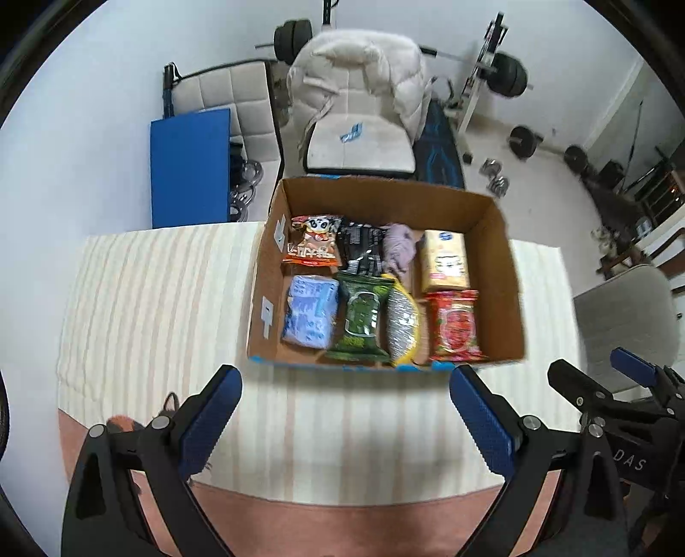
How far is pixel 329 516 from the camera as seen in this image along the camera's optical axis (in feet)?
0.982

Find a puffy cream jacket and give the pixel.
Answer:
[355,60]

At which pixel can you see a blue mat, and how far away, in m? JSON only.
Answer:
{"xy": [190, 166], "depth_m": 0.700}

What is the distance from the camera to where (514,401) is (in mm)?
369

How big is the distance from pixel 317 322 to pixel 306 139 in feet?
3.179

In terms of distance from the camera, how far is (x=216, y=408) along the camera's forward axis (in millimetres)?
89

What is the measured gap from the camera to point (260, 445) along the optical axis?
338mm

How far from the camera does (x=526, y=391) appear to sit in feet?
1.227

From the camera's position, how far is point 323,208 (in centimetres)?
41.8

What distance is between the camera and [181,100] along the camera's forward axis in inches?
24.37

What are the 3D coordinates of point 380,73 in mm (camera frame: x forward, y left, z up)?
(801, -150, 899)

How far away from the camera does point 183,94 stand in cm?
60.1

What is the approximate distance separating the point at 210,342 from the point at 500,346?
17.59 inches

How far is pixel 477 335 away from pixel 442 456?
0.206 metres

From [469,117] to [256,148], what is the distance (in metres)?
1.480

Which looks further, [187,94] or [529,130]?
[529,130]

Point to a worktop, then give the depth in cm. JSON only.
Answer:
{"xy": [162, 300], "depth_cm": 41.1}

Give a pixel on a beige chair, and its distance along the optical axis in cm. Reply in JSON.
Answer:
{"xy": [359, 142], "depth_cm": 94.9}

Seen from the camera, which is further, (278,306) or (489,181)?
(489,181)

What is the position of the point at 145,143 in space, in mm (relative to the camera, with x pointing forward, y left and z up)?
(578, 660, 489)

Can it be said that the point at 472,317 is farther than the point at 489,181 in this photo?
No
